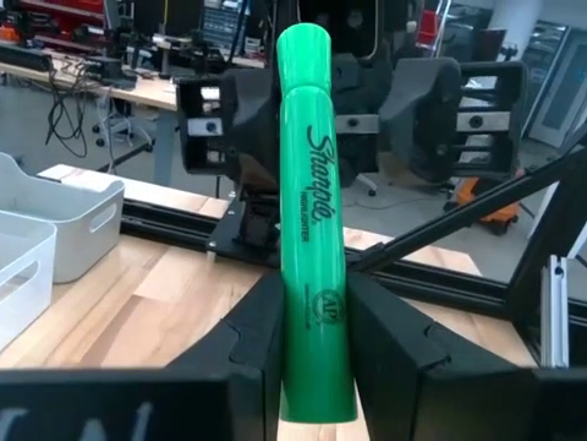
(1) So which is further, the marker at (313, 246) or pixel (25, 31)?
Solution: pixel (25, 31)
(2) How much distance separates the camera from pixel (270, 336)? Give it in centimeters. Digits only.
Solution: 6.9
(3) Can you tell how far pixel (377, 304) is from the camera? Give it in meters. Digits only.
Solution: 0.083
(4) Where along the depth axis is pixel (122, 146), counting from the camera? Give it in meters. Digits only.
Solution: 2.980
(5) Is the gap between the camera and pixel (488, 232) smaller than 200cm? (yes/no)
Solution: no
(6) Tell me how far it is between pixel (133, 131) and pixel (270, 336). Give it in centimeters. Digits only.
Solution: 349.6
